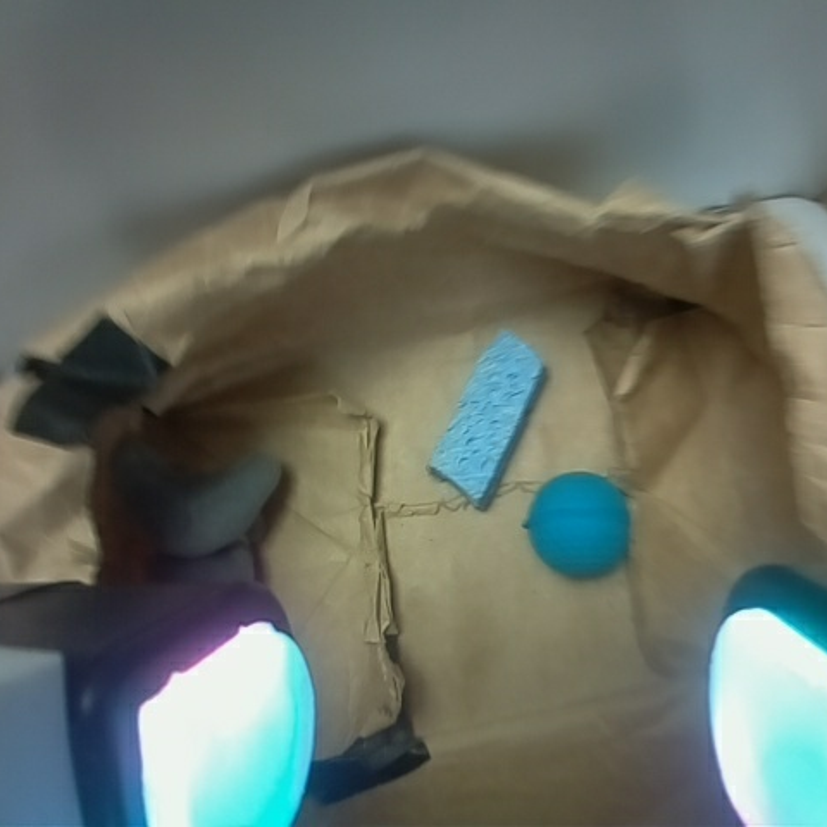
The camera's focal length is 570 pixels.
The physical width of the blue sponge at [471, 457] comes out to 2.8 cm.
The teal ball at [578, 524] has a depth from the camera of 22.6 cm.
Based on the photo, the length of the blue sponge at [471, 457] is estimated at 6.5 cm.
